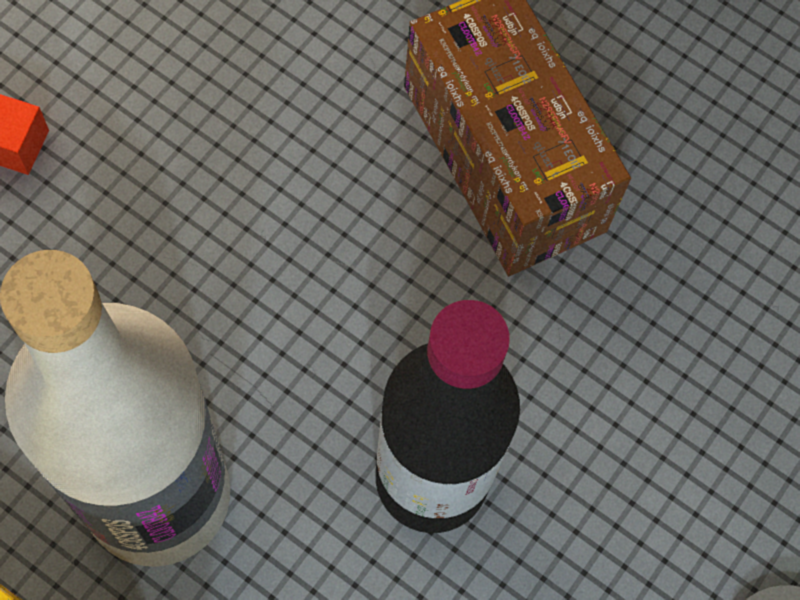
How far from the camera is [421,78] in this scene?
31.23 inches

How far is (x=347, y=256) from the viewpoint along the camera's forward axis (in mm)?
800

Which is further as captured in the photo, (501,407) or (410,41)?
(410,41)

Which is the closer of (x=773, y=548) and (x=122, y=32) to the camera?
(x=773, y=548)

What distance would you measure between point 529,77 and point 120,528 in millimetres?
313

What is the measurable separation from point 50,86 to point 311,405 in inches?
9.53

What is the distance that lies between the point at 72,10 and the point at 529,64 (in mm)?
276

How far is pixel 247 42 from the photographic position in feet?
2.765

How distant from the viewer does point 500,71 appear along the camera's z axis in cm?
75.9

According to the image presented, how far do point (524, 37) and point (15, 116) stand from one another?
0.279 metres

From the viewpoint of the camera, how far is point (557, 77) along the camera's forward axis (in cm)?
75.9

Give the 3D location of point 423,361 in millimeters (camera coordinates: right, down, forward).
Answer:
(10, 25, 596)

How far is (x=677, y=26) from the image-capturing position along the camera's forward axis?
0.858 m

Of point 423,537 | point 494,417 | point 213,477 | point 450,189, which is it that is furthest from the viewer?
point 450,189

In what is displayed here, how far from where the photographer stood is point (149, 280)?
790 mm

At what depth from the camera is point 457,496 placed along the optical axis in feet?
2.190

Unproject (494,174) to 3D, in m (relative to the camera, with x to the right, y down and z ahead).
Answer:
(0.048, -0.064, 0.741)

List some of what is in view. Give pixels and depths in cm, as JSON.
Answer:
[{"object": "box", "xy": [513, 129], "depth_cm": 74.8}]
